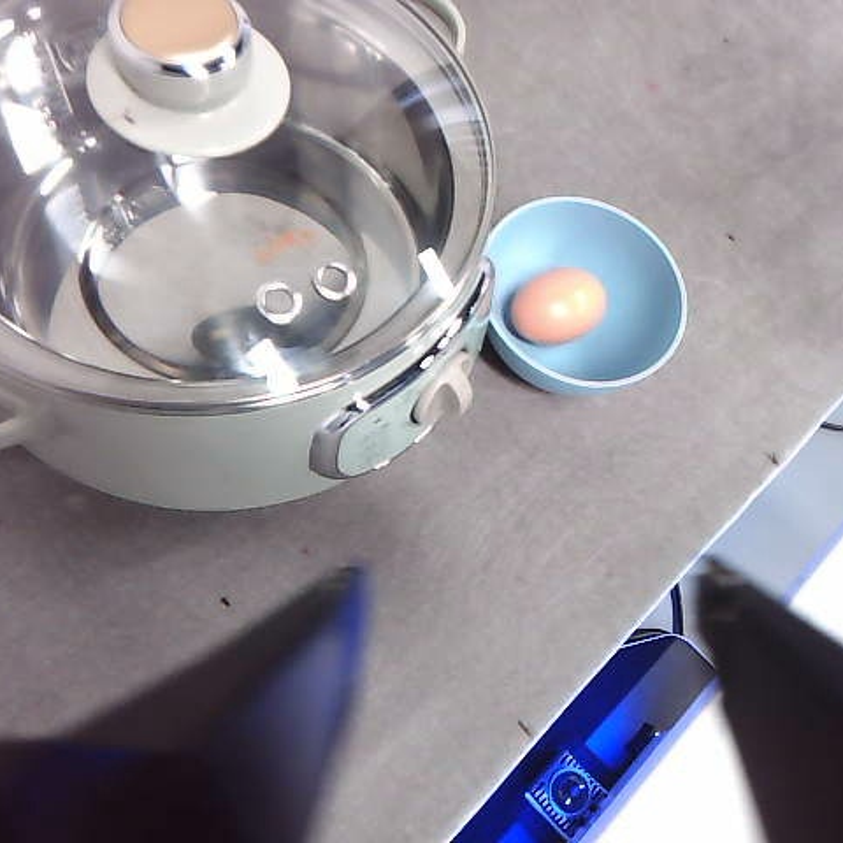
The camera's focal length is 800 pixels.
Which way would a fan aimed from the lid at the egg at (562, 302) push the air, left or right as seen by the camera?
right

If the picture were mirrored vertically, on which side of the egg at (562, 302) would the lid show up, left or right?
left

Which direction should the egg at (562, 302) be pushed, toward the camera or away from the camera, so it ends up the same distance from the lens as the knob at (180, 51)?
toward the camera

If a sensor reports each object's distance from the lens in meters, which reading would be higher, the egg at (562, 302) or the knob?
the egg

